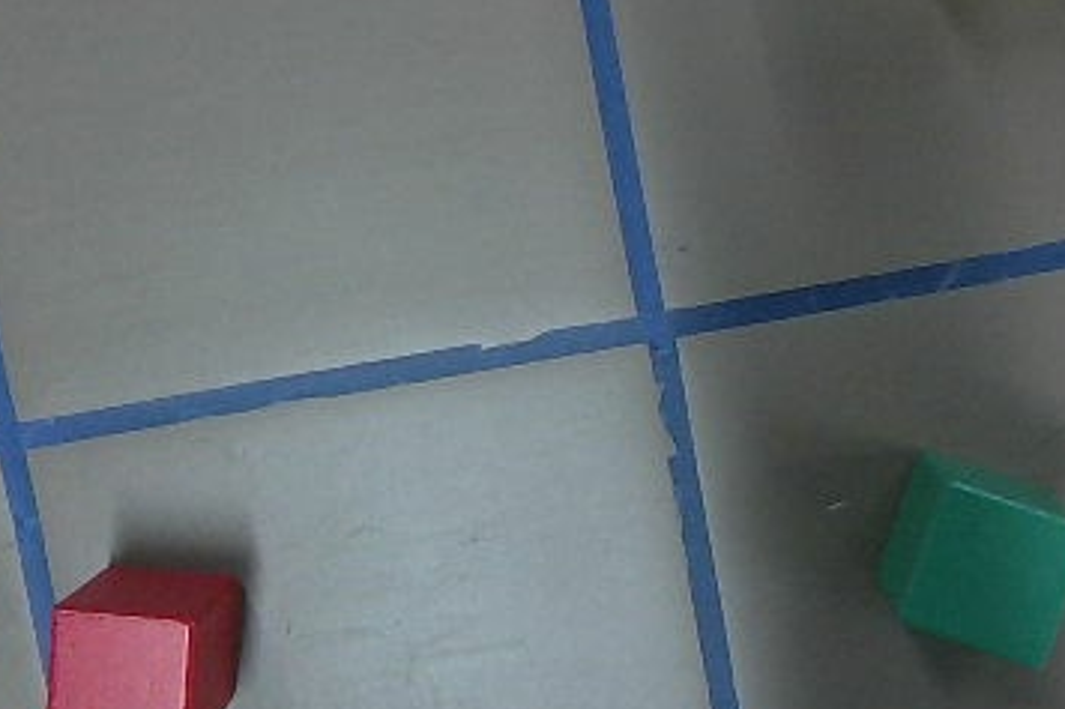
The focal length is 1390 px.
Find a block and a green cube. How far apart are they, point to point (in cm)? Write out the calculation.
Block: pixel (142, 671), depth: about 45.8 cm
Green cube: pixel (985, 557), depth: about 44.2 cm
Gap across the image: about 27.7 cm
Depth gap = 45.8 - 44.2 = 1.6 cm
Distance = sqrt(gap across the image^2 + depth gap^2) = sqrt(27.7^2 + 1.6^2) = 27.7 cm
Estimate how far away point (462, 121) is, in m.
0.49
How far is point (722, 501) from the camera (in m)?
0.49
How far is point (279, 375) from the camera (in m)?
0.50
